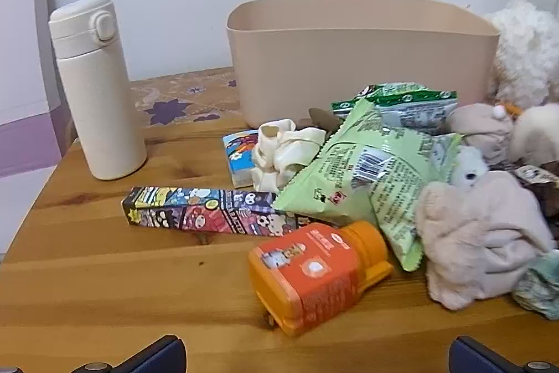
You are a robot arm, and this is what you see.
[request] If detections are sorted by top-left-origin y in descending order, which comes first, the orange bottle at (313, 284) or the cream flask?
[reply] the orange bottle
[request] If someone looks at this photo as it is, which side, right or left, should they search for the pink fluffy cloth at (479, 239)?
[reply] right
